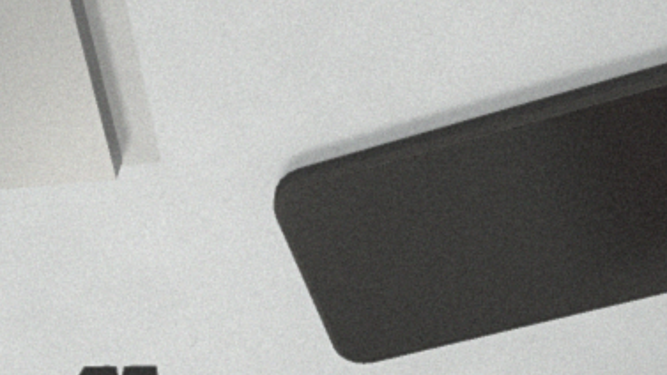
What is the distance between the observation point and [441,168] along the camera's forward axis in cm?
22.9

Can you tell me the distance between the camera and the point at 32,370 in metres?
0.28

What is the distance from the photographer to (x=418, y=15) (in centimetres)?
21.4

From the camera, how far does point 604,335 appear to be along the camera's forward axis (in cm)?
27.3

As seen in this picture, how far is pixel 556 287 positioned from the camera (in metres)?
0.25

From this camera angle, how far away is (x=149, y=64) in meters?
0.22

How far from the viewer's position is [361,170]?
0.750 feet

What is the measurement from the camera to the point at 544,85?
0.23m
